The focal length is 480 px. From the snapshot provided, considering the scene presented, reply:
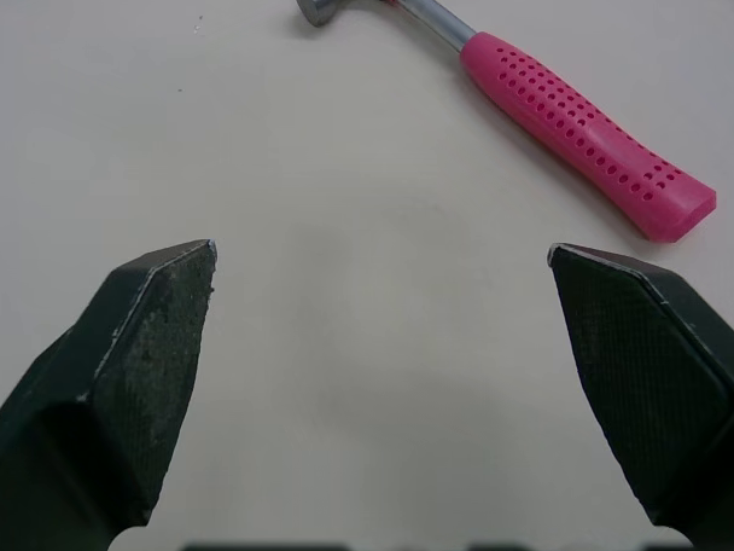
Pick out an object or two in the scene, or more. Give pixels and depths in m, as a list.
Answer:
- hammer (582, 120): 0.167 m

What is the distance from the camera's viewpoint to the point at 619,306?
7.3cm

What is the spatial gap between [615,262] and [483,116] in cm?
12.7

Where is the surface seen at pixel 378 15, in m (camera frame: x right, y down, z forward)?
(0.005, -0.120, 0.218)

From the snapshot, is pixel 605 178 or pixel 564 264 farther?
pixel 605 178

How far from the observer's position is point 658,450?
0.07m

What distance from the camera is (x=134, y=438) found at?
2.39 inches

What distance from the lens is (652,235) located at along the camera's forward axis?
0.497ft

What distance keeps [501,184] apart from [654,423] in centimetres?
12.0

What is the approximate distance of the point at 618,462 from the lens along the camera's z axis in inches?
2.95

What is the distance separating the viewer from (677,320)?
0.204ft

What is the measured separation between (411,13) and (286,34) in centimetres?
5.8

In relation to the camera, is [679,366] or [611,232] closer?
[679,366]

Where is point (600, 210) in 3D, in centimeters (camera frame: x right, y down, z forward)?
(8.0, -2.2, 16.2)

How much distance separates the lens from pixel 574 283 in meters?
0.09

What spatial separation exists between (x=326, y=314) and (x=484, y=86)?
0.11m

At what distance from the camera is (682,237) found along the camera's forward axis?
155 mm

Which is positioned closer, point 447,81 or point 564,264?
point 564,264
